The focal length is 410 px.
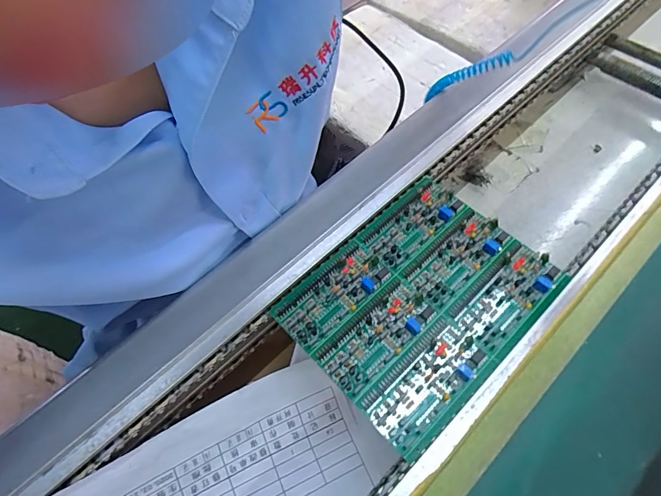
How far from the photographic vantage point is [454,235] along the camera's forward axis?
0.30 meters

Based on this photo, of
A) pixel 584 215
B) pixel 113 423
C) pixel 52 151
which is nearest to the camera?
pixel 52 151

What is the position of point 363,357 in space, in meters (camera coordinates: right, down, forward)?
(0.021, 0.070, 0.263)

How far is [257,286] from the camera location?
27.8 centimetres

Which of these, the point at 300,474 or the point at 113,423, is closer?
the point at 113,423

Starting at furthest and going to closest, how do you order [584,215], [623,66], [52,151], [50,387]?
1. [50,387]
2. [623,66]
3. [584,215]
4. [52,151]

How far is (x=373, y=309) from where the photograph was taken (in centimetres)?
27.8

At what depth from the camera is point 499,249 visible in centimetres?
29.4

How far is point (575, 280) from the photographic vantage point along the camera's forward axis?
281mm

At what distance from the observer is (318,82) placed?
24.2cm

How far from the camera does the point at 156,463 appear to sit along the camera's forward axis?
0.26 m

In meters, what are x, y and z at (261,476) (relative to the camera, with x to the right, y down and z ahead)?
(-0.051, 0.167, 0.296)

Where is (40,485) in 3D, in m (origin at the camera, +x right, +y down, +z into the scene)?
(-0.163, 0.134, 0.224)

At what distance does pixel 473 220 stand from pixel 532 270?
0.176 ft

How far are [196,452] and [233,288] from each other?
0.382 feet

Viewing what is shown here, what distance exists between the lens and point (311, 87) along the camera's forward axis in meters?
0.24

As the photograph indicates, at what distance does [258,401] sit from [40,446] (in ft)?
0.44

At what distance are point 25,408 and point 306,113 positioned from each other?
76.3 cm

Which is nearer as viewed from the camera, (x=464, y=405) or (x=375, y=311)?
(x=464, y=405)

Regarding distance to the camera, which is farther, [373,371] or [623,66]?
[623,66]

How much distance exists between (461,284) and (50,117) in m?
0.26

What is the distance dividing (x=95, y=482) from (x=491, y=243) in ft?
0.98

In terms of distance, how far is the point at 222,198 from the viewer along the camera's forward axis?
257 mm
